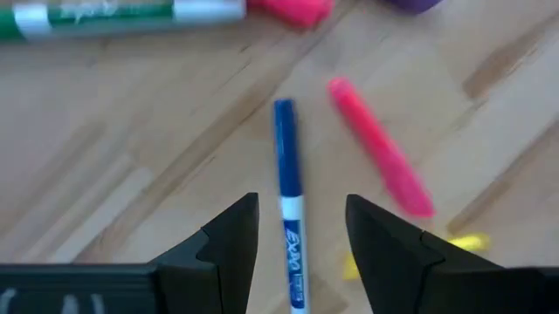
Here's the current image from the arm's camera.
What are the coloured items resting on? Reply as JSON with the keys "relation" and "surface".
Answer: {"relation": "on", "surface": "wooden surface"}
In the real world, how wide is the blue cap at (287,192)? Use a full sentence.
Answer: The span of the blue cap at (287,192) from edge to edge is 1.1 centimetres.
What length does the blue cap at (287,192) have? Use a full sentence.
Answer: The overall length of the blue cap at (287,192) works out to 4.7 centimetres.
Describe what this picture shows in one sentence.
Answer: A black two-fingered gripper is above a wooden surface with several colourful marker-like items scattered on it, including a blue and white one between the fingers.
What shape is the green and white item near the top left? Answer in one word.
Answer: Cylindrical
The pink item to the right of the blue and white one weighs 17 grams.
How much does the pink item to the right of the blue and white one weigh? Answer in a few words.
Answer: 17 grams
